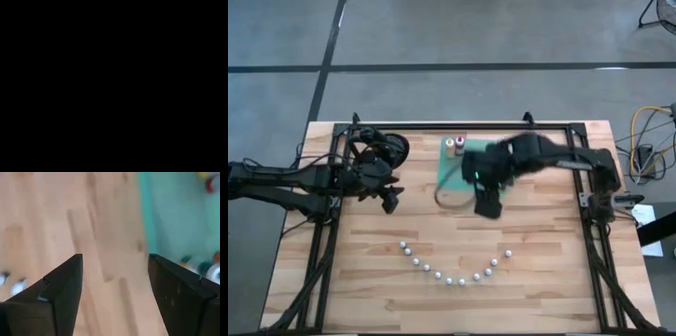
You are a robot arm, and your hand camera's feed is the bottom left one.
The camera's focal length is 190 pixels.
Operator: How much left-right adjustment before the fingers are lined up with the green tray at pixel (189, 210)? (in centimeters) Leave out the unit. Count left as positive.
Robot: -16.5
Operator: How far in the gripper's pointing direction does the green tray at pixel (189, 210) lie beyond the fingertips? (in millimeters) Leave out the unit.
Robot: 275
